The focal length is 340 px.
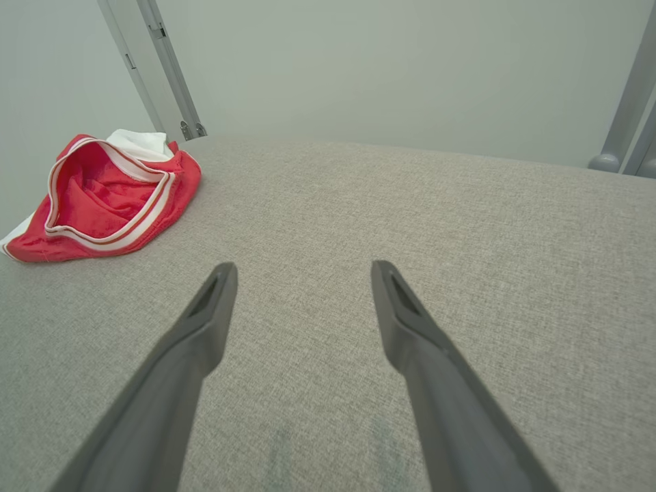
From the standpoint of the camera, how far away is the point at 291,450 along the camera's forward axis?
163 mm

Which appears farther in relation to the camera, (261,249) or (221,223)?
(221,223)

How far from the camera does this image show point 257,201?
334 mm

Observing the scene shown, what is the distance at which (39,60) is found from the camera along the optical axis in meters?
0.61

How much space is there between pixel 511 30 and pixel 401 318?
618 millimetres

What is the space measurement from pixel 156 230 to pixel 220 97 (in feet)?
2.37

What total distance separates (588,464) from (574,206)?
19.4 cm

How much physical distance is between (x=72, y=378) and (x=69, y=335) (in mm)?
42

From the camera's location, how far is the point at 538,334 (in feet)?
0.62

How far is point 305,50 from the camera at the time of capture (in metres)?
0.70

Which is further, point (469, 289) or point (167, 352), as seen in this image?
point (469, 289)

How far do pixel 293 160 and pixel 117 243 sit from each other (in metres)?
0.22

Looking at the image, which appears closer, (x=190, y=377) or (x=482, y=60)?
(x=190, y=377)

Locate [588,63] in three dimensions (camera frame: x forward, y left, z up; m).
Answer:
(0.509, -0.376, 0.265)

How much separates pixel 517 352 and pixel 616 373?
0.04 meters

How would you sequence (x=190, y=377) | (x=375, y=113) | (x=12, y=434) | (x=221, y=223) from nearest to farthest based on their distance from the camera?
1. (x=190, y=377)
2. (x=12, y=434)
3. (x=221, y=223)
4. (x=375, y=113)

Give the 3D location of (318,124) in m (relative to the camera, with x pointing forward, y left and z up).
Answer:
(0.801, 0.024, 0.290)

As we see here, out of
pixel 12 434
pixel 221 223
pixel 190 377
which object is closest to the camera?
pixel 190 377

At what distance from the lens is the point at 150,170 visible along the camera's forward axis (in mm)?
325

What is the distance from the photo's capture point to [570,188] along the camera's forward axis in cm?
29.7

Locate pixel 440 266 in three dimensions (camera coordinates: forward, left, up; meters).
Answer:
(0.236, -0.075, -0.014)

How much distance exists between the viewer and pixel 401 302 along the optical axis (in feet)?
0.30

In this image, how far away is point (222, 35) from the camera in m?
0.77
